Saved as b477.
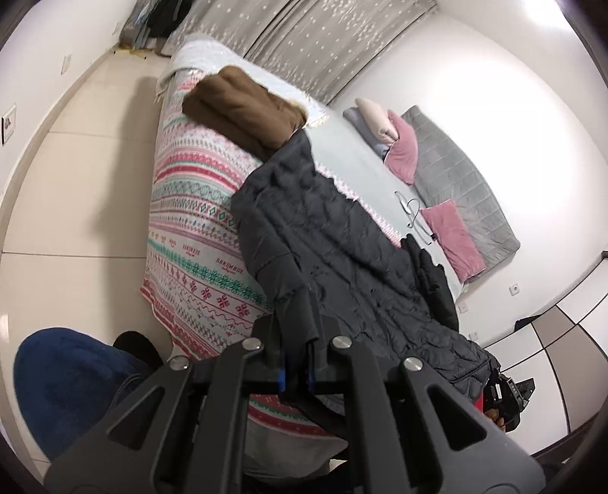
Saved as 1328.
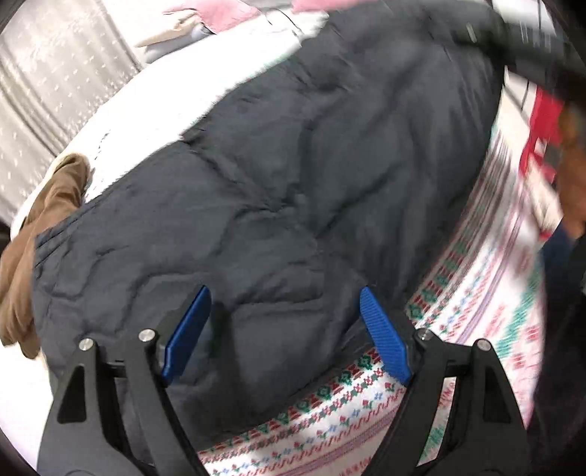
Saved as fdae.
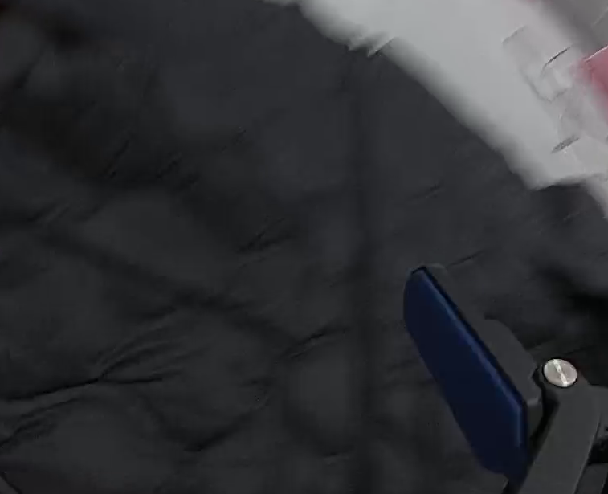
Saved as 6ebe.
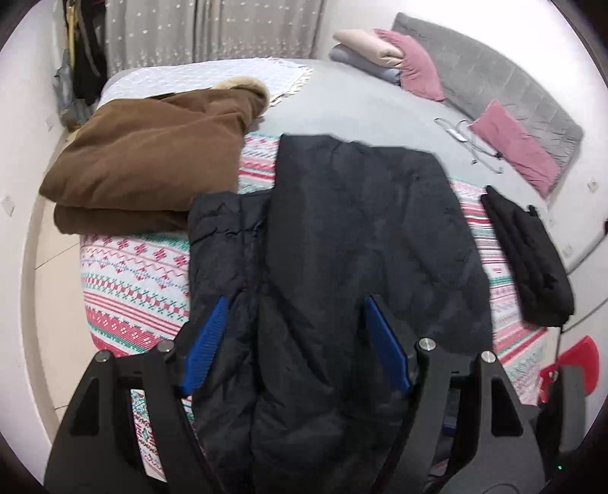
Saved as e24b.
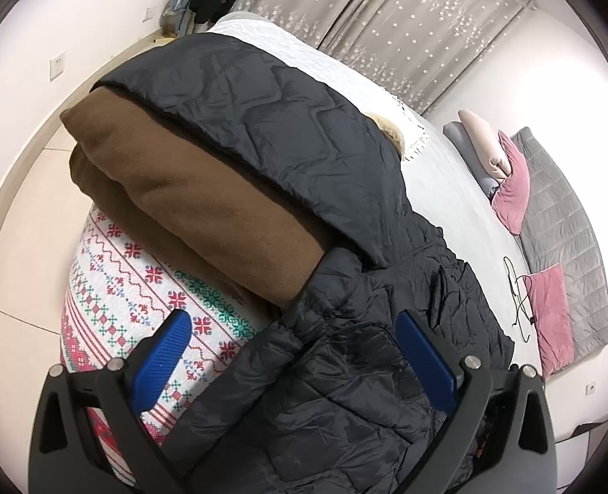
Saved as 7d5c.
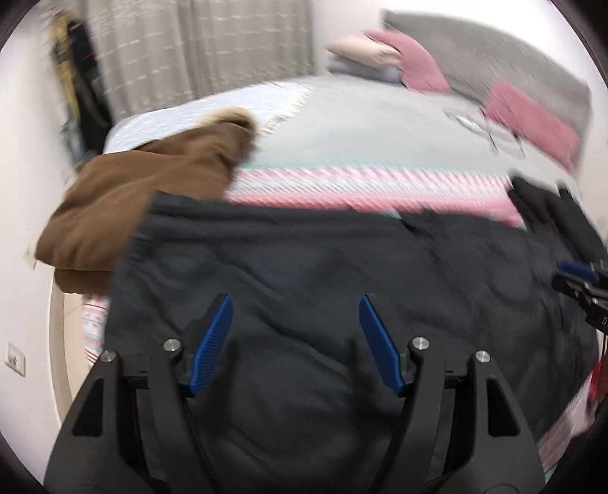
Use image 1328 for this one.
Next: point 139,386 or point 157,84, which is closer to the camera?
point 139,386
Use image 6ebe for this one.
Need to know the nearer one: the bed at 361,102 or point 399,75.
the bed at 361,102
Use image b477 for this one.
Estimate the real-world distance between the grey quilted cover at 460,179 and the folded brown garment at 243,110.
228 cm
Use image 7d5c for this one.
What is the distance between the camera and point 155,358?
6 cm
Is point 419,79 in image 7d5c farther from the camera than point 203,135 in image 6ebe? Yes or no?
yes
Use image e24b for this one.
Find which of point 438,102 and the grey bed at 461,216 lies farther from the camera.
point 438,102
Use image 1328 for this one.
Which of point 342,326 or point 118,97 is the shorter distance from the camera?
point 342,326
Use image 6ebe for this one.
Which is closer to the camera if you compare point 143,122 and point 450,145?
point 143,122
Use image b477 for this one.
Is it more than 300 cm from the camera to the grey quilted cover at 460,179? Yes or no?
no
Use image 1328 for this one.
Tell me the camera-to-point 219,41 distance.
89 cm
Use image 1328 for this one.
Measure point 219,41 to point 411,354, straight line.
146 cm
